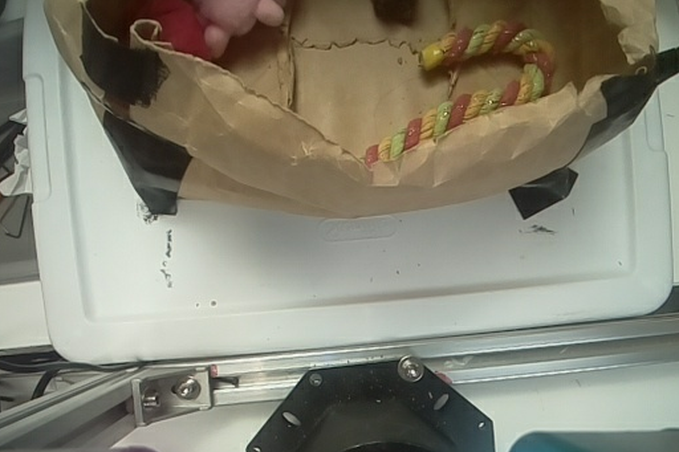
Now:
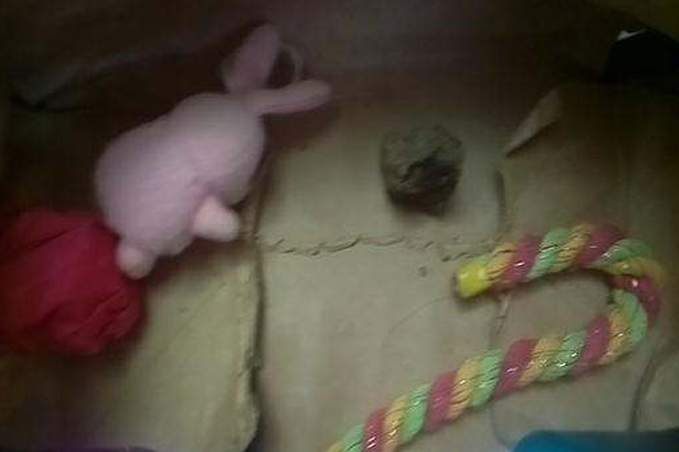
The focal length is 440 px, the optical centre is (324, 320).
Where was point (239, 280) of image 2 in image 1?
[280, 61]
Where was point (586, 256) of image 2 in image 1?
[502, 39]
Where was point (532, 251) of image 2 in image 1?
[468, 35]
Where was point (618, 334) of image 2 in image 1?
[525, 84]
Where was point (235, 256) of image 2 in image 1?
[276, 48]
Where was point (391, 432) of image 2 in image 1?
[383, 152]
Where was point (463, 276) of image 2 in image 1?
[425, 50]
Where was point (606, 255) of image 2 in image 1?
[516, 38]
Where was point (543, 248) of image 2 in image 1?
[474, 33]
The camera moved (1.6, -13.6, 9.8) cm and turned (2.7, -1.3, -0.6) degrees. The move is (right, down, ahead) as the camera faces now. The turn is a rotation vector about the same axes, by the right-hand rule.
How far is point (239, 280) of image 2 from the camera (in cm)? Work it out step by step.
Same point in image 1: (280, 61)
Lens distortion: too large to triangulate
Estimated depth ≈ 18.6 cm
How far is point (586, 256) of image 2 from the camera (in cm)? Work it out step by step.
Same point in image 1: (502, 39)
Lens distortion: too large to triangulate
Estimated depth ≈ 16.9 cm
